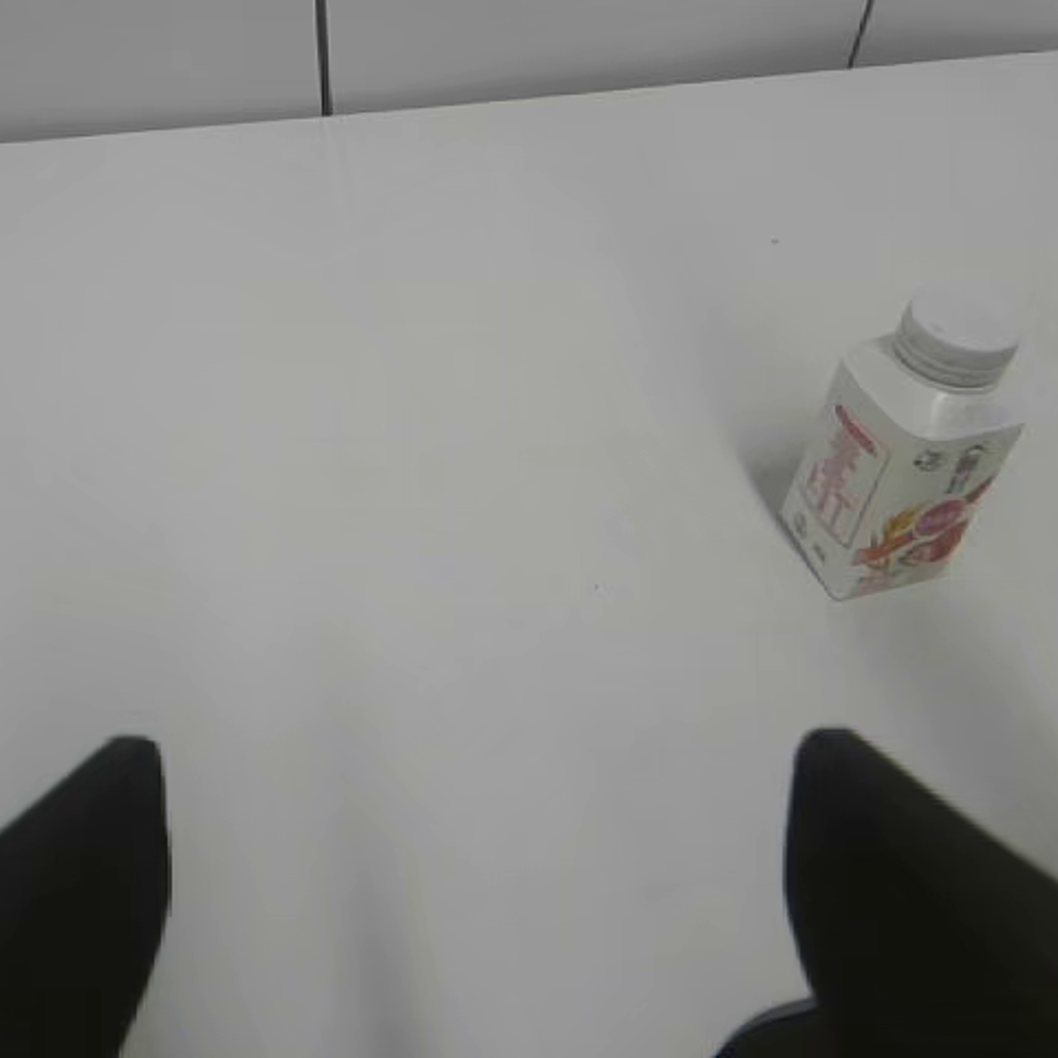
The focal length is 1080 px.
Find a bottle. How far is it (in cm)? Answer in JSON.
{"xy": [900, 474], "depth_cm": 35.5}
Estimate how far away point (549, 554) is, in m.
0.410
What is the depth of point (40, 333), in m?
0.493
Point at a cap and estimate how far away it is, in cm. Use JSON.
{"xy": [959, 331], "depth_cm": 34.8}
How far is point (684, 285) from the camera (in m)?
0.523
